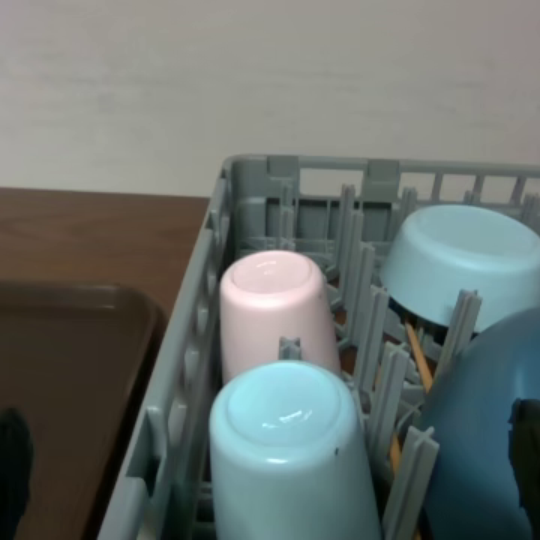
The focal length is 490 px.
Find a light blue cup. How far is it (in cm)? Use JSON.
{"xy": [291, 486], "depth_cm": 16.5}
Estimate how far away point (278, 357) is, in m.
0.25
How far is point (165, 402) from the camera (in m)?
0.20
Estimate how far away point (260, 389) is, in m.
0.19
